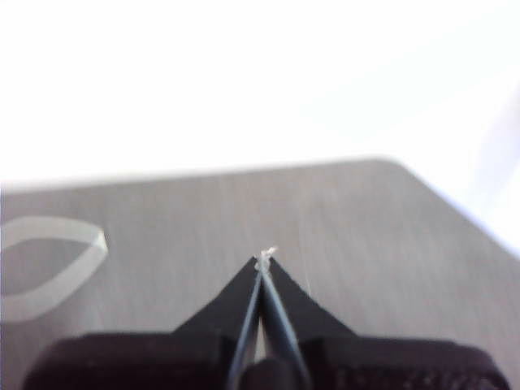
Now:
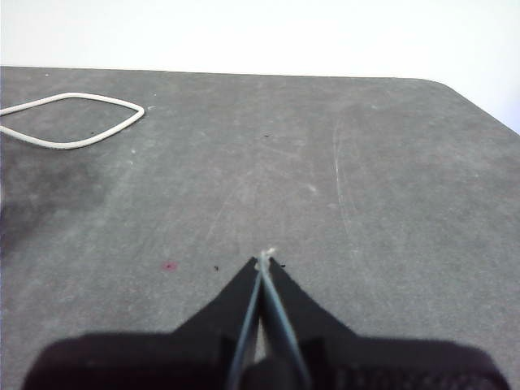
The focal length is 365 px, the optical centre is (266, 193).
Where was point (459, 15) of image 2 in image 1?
[408, 98]
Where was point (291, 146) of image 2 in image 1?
hidden
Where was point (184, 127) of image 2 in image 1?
[159, 258]
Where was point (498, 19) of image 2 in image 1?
[444, 98]
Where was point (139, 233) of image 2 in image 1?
out of view
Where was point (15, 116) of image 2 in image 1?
out of view
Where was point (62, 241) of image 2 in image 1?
out of view
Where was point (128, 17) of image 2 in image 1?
[90, 131]
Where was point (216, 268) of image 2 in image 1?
out of view
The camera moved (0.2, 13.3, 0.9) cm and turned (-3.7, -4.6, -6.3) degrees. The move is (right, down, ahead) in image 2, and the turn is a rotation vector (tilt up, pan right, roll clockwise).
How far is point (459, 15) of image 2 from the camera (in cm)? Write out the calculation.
In image 1: (408, 98)
Lens distortion: small
With the camera's turn undone = (408, 98) rotated by (3.7, 4.6, 6.3) degrees = (457, 87)
Parallax in y = 87 − 15 = 72 px
Pixels from centre = 87 − 193 = -106 px
Depth = (focal length × move down − pixels from centre × move ahead) ÷ parallax = (365 × 13.3 − (-106) × 0.9) ÷ 72 = (4854.5 − (-95.4)) ÷ 72 = 4949.9 ÷ 72 = 68.7 cm
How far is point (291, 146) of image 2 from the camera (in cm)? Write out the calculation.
In image 1: hidden, so can't triangulate
Depth by eye ≈ 47.7 cm
